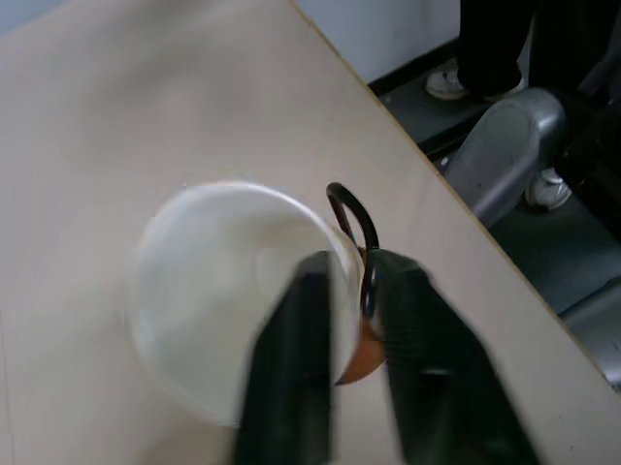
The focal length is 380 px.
The z-distance from the camera to the surface at (x=614, y=301) is 37.1 cm.
The surface at (x=441, y=103) is at a depth of 110.0 cm.
Of the surface at (x=499, y=195) and the surface at (x=392, y=132), nearest the camera position is the surface at (x=392, y=132).
The camera is separated from the surface at (x=408, y=304) by 7.3 cm.
Between the surface at (x=558, y=201) and the surface at (x=502, y=392), the one that lies farther from the camera is the surface at (x=558, y=201).
